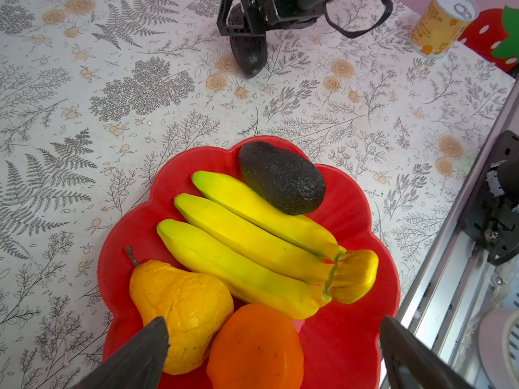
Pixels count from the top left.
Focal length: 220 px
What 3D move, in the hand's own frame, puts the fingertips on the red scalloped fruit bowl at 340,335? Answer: right: 5.5 centimeters, down: 10.5 centimeters and forward: 6.1 centimeters
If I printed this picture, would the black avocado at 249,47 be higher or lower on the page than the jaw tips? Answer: higher
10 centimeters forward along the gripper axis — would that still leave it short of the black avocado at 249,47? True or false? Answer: true
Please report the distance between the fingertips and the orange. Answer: 7.3 centimeters
